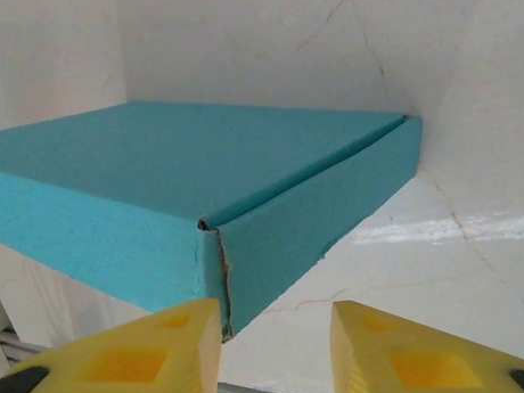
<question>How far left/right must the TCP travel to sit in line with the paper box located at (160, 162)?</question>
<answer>left 39 mm</answer>
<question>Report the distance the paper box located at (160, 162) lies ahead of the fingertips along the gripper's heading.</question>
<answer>66 mm</answer>
